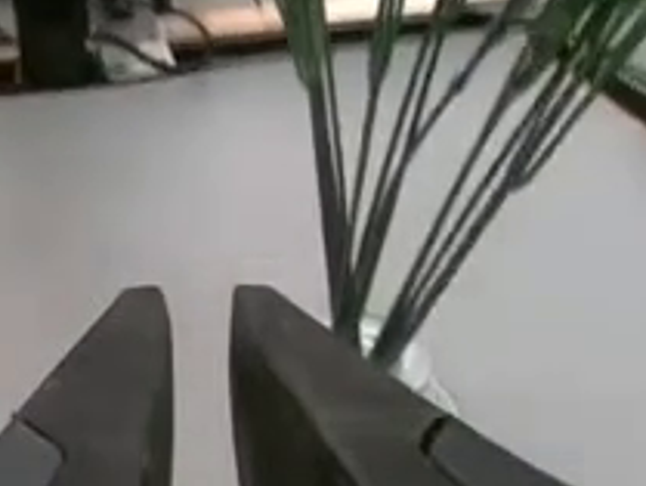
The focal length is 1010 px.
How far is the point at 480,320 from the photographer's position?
19.78 inches

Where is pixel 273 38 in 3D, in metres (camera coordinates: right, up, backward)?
(-0.040, 0.158, -0.784)

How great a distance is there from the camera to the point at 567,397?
458mm

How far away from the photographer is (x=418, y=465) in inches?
2.81

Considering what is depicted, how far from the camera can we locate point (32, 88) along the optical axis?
0.713m

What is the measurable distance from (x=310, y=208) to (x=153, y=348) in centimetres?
49.6

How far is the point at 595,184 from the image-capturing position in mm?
624

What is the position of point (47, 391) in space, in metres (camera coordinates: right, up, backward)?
(-0.021, -0.012, -0.077)

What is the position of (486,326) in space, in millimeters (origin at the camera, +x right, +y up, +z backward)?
(72, -38, -498)

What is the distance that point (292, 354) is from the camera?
8.9cm

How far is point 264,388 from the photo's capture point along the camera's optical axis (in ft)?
0.304

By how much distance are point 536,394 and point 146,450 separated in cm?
40.3

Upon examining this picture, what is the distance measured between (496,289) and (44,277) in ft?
0.738

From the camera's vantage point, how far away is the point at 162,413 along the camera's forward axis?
0.264ft

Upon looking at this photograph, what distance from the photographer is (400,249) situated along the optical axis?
55.4 centimetres
